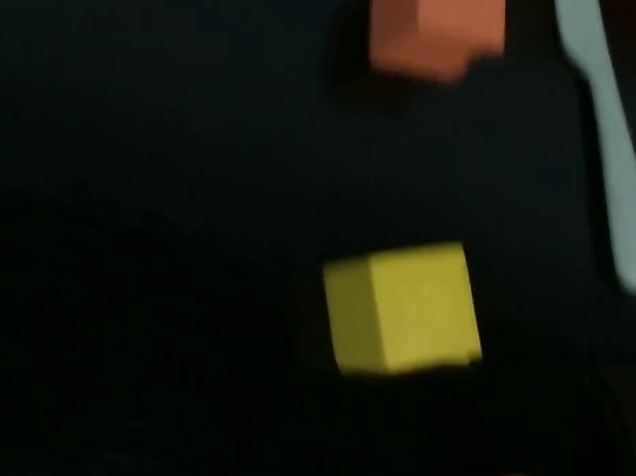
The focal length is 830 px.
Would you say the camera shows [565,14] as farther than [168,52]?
Yes

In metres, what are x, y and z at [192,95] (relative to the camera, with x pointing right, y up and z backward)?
(-0.044, 0.050, -0.290)

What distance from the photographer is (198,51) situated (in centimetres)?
29.4

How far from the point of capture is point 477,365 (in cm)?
31.7

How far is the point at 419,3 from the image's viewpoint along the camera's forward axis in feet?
0.956

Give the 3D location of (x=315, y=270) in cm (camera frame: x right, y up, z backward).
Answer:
(-0.1, -1.2, -29.5)

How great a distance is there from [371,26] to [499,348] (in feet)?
0.444

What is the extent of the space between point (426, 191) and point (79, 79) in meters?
0.134

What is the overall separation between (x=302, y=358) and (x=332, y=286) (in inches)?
1.05

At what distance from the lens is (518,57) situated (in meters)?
0.356

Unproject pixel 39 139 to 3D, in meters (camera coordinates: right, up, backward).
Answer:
(-0.088, 0.031, -0.265)

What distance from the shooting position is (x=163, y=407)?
10.35 inches

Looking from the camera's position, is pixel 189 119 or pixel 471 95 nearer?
pixel 189 119

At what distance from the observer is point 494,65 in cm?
35.0

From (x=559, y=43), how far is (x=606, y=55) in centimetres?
2.4

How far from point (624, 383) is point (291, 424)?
7.36 inches

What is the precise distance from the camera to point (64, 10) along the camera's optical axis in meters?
0.278

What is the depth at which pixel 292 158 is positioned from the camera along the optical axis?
30.1 cm

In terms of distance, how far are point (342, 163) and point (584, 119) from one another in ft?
0.406

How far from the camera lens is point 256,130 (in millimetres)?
297
